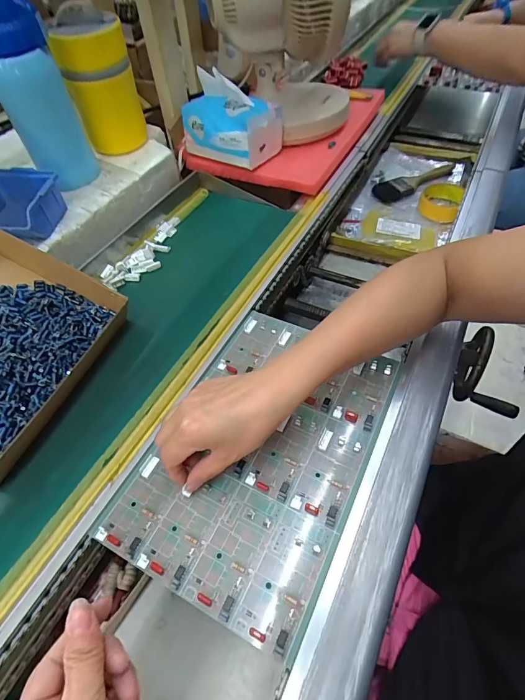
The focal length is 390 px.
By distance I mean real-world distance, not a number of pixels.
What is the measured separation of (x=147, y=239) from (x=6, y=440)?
32.4cm

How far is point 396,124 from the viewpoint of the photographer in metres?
0.795

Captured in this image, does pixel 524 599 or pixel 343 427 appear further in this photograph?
pixel 343 427

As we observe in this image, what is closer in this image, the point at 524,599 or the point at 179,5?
the point at 524,599

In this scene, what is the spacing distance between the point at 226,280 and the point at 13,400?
271 millimetres

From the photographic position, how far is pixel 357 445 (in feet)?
1.179

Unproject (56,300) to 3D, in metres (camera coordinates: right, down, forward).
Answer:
(-0.233, -0.057, 0.440)

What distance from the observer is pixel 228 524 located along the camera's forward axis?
327 mm

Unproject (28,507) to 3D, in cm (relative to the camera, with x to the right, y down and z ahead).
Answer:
(-20.7, 13.9, 34.2)

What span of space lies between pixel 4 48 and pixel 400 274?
0.484 m

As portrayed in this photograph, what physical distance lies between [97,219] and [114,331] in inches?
7.75

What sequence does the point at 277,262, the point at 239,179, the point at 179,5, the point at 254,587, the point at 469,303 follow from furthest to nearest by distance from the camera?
the point at 179,5 → the point at 239,179 → the point at 277,262 → the point at 469,303 → the point at 254,587

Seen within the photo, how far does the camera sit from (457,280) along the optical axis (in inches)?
13.49

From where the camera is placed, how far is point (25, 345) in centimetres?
39.1

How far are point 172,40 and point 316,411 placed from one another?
0.627m

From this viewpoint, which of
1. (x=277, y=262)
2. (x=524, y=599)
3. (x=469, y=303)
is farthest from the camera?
(x=277, y=262)

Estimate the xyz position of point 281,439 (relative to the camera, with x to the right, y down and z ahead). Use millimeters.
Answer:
(18, 86, 373)

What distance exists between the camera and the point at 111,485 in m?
0.349

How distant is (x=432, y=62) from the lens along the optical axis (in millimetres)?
798

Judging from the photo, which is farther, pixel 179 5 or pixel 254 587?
pixel 179 5

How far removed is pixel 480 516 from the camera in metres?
0.319

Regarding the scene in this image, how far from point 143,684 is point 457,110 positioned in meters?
1.170

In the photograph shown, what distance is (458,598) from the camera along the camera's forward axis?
0.307 m
